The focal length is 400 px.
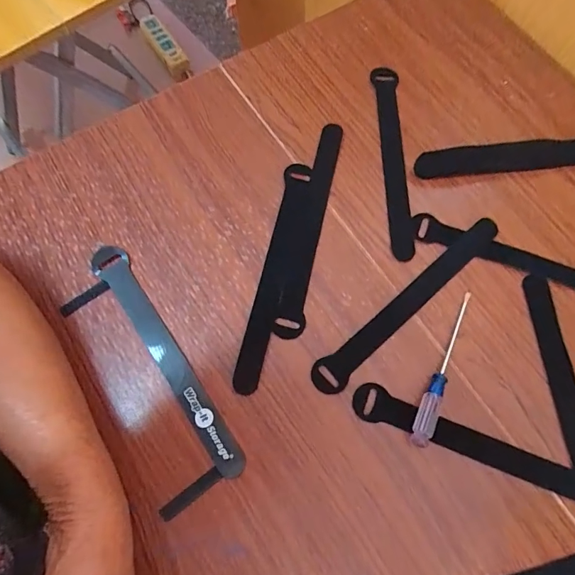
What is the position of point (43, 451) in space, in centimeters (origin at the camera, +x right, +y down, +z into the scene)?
(-14.4, 9.6, 23.7)

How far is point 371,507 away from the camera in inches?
10.93

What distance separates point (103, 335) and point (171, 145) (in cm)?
17.6

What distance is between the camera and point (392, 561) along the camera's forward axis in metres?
0.269

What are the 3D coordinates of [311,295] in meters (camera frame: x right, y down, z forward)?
(0.020, 0.007, 0.321)

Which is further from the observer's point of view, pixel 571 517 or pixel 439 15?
pixel 439 15

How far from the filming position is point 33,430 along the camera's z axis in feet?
0.787

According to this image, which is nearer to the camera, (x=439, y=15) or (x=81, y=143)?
(x=81, y=143)

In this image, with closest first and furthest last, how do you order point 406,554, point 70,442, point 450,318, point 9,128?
point 70,442 < point 406,554 < point 450,318 < point 9,128

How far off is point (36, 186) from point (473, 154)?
1.240ft

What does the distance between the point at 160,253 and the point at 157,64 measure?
100.0cm

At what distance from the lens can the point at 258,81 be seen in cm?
38.9

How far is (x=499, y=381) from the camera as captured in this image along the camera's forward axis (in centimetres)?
29.9

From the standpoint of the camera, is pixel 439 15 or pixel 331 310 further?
pixel 439 15

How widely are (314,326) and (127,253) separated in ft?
0.535

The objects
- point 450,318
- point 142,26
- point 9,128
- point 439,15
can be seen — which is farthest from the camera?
point 142,26

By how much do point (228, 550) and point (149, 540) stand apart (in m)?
0.052

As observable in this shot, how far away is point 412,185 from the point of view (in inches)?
13.95

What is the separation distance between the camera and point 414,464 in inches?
11.13

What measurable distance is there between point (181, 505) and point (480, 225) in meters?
0.315

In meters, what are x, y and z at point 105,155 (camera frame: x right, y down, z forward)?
(-0.161, -0.117, 0.357)

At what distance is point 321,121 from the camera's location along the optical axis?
0.371m

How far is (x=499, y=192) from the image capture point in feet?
1.153
